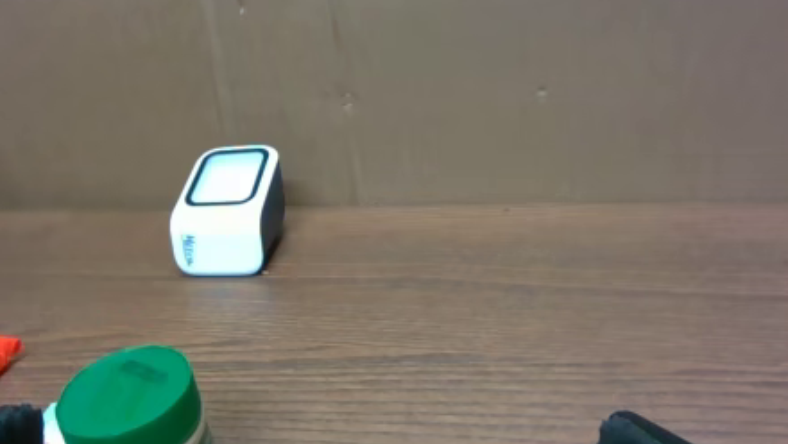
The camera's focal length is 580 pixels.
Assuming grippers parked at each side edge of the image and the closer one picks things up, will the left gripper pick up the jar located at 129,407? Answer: yes
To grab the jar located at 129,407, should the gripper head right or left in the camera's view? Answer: left
